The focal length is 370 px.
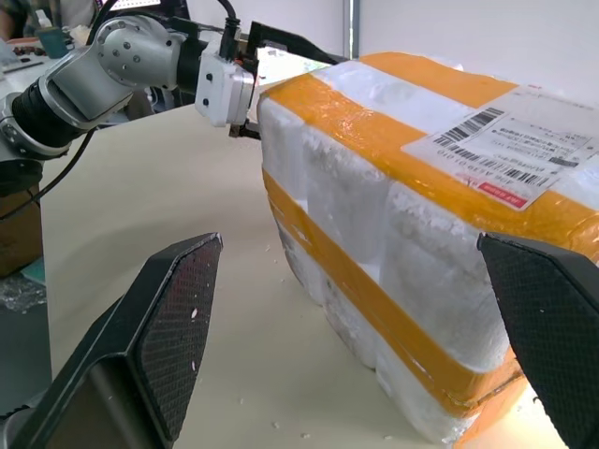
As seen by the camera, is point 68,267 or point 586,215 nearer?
point 586,215

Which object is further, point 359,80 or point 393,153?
point 359,80

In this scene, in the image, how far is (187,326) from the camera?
0.252 ft

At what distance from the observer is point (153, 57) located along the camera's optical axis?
1.018 ft

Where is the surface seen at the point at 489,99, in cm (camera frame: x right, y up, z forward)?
(10.8, 7.0, 20.4)

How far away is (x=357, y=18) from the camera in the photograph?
98.0cm

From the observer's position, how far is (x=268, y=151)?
272mm

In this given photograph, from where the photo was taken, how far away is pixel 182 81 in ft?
1.05

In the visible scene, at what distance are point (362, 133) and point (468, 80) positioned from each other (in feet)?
0.28

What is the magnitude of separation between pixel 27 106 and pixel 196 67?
170 mm

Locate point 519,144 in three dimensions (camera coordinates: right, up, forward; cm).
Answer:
(10.2, 3.7, 16.7)

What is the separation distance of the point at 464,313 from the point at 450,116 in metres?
0.10

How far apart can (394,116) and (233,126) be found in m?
0.16

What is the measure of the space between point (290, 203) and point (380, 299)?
10.3 cm

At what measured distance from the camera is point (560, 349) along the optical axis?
7.0 cm

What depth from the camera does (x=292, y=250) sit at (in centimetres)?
33.8

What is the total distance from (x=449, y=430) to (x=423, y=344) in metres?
0.07

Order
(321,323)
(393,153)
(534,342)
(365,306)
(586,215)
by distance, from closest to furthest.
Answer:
(534,342) < (586,215) < (393,153) < (365,306) < (321,323)

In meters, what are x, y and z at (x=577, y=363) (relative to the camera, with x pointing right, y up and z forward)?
(0.051, -0.025, 0.066)

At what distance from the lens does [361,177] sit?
182 millimetres

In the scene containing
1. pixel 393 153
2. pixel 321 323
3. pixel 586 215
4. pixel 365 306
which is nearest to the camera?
pixel 586 215

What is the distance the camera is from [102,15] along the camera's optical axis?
32.8cm

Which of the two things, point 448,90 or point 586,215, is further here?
point 448,90
